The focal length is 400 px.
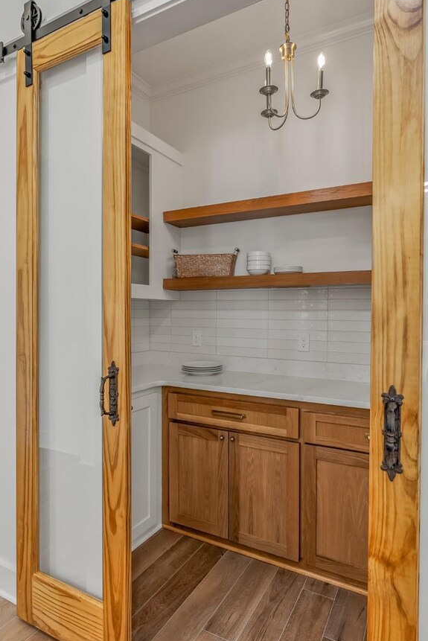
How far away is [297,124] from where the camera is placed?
247 centimetres

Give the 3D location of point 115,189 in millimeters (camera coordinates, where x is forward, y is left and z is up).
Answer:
(1403, 342, 456)

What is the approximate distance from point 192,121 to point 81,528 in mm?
2603

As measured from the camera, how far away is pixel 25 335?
168 centimetres

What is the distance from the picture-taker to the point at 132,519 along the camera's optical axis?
224 centimetres

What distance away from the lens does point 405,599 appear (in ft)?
3.29

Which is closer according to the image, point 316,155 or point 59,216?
point 59,216

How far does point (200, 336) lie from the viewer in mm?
2839

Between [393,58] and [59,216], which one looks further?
[59,216]

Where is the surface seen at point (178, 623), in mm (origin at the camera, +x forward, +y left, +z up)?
(1719, 150, -1280)

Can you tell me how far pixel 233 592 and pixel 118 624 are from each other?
0.68 metres

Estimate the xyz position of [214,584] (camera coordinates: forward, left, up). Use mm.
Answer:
(1972, -1, -1280)

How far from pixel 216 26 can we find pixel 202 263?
137 centimetres

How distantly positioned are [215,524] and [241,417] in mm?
644

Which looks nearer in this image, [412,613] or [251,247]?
[412,613]

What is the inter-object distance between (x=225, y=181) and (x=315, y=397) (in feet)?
5.23

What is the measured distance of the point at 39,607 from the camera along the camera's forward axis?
165cm

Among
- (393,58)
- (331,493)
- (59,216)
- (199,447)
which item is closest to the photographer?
(393,58)

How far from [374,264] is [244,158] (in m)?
1.90

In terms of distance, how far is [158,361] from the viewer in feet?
9.92

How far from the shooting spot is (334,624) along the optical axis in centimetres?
170

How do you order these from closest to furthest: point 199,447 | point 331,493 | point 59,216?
point 59,216 < point 331,493 < point 199,447

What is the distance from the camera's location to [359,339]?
7.49ft
